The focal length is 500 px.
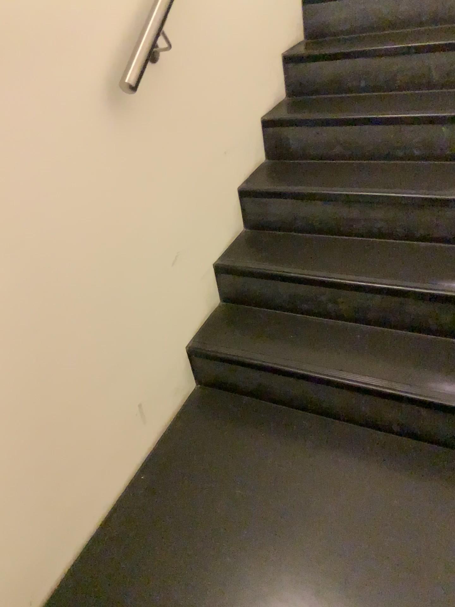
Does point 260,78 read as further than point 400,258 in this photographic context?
Yes

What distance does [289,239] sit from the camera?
1856 millimetres

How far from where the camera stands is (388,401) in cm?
142

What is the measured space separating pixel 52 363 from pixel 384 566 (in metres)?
0.92

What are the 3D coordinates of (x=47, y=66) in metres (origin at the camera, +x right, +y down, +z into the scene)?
(-0.37, -0.48, 1.04)

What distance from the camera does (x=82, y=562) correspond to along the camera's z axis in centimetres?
132

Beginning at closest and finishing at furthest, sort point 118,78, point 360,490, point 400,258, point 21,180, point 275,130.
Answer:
1. point 21,180
2. point 118,78
3. point 360,490
4. point 400,258
5. point 275,130

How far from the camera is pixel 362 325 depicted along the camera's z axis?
161cm

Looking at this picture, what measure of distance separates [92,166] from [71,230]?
165mm

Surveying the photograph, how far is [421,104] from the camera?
178 cm

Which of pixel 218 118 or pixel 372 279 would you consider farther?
pixel 218 118

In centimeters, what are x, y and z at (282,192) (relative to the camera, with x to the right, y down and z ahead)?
(20, -38, 184)

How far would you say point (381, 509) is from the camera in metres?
1.30

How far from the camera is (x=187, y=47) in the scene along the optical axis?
1.48 meters

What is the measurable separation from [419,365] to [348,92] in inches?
45.0

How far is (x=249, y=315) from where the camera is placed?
1.78 m

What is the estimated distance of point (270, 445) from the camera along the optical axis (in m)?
1.53

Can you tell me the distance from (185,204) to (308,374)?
25.7 inches

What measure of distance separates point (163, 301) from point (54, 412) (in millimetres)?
493

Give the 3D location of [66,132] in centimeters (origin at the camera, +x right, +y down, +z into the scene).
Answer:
(-35, -36, 111)

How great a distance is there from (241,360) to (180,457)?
356 mm

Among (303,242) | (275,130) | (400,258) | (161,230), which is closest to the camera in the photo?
(161,230)

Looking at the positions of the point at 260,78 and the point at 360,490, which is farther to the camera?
the point at 260,78
